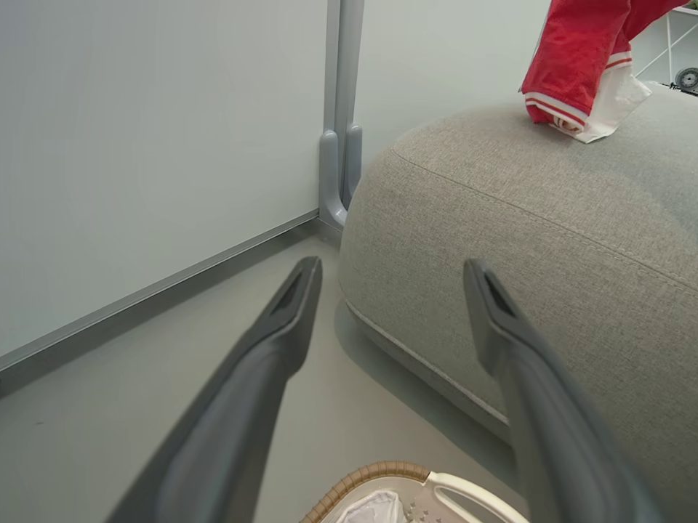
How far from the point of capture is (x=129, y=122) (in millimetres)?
409

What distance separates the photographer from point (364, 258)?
0.41 meters

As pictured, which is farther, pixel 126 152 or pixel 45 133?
pixel 126 152

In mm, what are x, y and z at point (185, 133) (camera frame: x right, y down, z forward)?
(-208, -165, 462)

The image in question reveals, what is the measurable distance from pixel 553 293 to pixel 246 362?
27.9 centimetres

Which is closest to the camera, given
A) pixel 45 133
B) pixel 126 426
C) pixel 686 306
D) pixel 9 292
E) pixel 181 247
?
pixel 686 306

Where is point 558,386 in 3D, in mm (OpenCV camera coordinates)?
(39, 23, 62)

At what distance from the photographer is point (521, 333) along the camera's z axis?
0.07 metres

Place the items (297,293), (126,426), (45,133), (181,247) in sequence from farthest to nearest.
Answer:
1. (181,247)
2. (126,426)
3. (45,133)
4. (297,293)

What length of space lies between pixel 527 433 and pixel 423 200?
299mm

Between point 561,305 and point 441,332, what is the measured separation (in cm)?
12.8

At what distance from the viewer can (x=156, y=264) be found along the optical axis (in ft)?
1.72

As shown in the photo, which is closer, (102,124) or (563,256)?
(563,256)

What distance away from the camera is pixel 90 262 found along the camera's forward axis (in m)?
0.45

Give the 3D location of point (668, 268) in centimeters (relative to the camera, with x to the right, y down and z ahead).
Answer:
(24.2, 0.6, 24.1)

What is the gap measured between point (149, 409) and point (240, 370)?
19.36 inches

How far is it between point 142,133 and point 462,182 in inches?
14.61

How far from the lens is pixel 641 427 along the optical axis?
259mm

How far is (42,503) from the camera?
0.38 meters

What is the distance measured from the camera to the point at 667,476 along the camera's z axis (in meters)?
0.26

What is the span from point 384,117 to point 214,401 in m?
0.77

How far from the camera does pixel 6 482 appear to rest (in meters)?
0.39

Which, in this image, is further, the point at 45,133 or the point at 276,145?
the point at 276,145
